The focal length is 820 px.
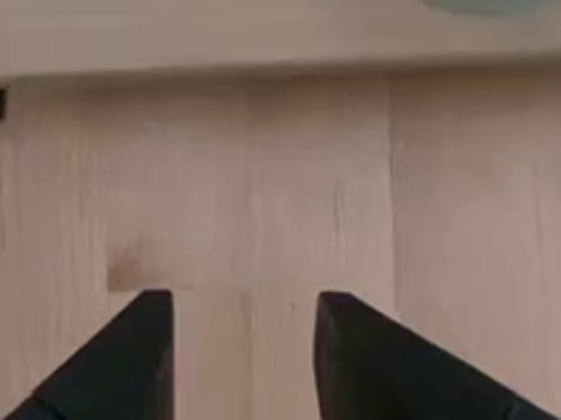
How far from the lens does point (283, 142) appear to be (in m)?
0.279

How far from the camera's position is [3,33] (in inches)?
9.14

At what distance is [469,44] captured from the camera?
24.0 cm

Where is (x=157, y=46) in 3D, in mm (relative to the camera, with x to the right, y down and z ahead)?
(-36, -47, 234)

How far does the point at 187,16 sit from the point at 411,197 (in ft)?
0.317

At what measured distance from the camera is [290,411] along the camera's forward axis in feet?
0.875

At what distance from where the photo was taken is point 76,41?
23.3 centimetres

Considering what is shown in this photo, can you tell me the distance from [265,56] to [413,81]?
6.9 centimetres

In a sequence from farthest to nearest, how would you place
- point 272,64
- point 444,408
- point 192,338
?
point 192,338
point 272,64
point 444,408

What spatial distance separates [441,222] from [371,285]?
0.031m

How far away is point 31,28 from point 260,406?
0.453ft

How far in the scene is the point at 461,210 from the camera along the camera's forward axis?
0.279m

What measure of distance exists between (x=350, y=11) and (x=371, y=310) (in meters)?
0.156

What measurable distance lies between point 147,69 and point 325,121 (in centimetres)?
7.2

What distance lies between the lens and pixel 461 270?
0.276 meters

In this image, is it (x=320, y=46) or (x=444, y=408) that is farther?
(x=320, y=46)

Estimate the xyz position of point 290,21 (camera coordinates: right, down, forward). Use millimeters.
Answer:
(2, -54, 238)

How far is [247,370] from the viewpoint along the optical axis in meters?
0.268

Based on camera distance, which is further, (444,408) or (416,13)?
(416,13)

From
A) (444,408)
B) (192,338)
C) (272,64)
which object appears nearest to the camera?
(444,408)

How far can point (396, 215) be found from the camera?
0.278 meters

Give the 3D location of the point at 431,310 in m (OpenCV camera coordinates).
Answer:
(0.048, 0.032, 0.274)

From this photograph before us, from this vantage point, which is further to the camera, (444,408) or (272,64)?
(272,64)
